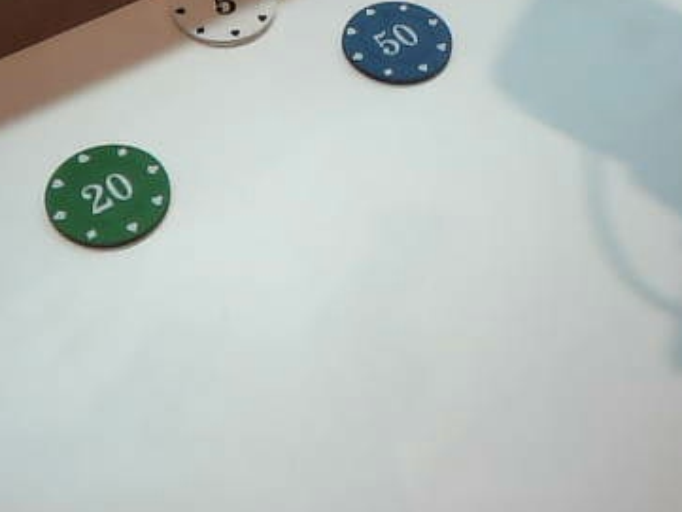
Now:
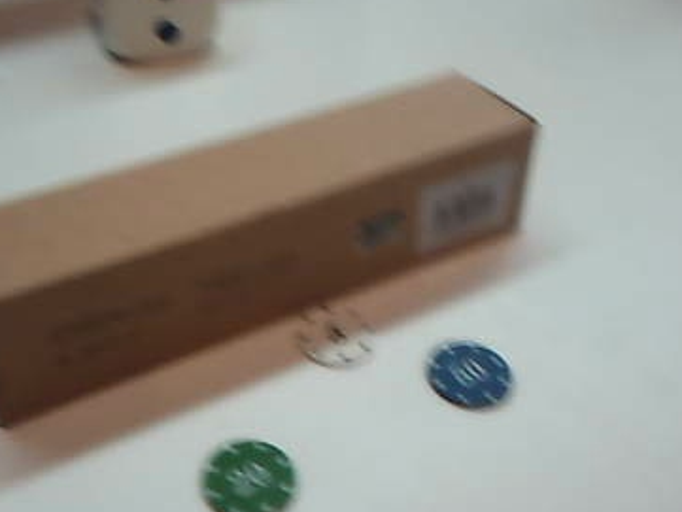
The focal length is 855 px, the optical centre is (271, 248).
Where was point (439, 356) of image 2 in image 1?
[360, 22]
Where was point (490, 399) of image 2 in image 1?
[425, 72]
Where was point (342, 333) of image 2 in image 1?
[234, 2]
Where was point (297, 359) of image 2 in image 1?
[173, 40]
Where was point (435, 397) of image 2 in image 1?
[353, 74]
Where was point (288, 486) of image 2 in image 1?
[159, 197]
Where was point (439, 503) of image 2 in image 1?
[355, 205]
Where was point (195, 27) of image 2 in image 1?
out of view
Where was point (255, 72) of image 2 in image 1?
out of view
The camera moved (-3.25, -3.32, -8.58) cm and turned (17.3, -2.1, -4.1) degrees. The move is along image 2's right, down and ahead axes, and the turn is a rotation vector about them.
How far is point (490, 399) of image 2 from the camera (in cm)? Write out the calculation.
Same point in image 1: (425, 72)
Lens distortion: small
With the camera's turn undone = (425, 72) rotated by (-17.3, 2.1, 4.1) degrees = (458, 345)
Parallax in y = 345 - 399 = -54 px
Pixels from centre = 345 - 248 = 97 px
Depth = (focal length × move down - pixels from centre × move ahead) / parallax = (855 × (-3.32) - 97 × (-8.58)) / (-54) = (-2838.6 - (-832.26)) / (-54) = -2006.34 / (-54) = 37.2 cm
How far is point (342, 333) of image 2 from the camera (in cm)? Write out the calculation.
Same point in image 1: (234, 2)
Lens distortion: small
With the camera's turn undone = (234, 2) rotated by (-17.3, 2.1, 4.1) degrees = (274, 266)
Parallax in x = 274 - 342 = -68 px
Pixels from centre = 274 - 271 = 3 px
Depth = (focal length × move right - pixels from centre × move ahead) / parallax = (855 × (-3.25) - 3 × (-8.58)) / (-68) = (-2778.75 - (-25.74)) / (-68) = -2753.01 / (-68) = 40.5 cm
